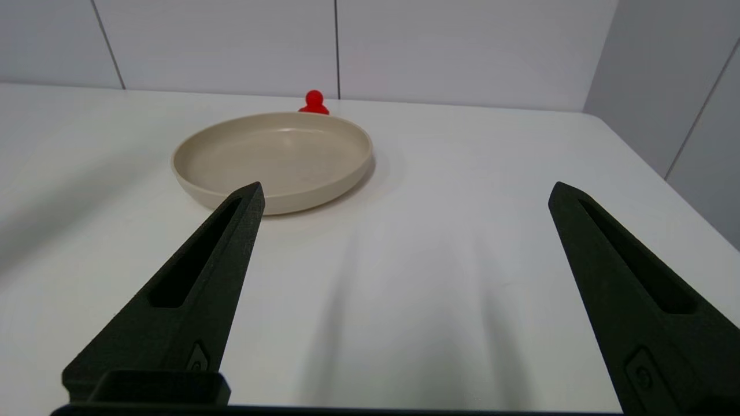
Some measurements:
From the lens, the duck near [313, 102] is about 53 cm away.
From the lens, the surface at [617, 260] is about 9 cm away.
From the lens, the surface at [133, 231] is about 33 cm away.
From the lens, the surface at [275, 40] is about 61 cm away.
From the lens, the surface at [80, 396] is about 6 cm away.
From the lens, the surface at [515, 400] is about 20 cm away.
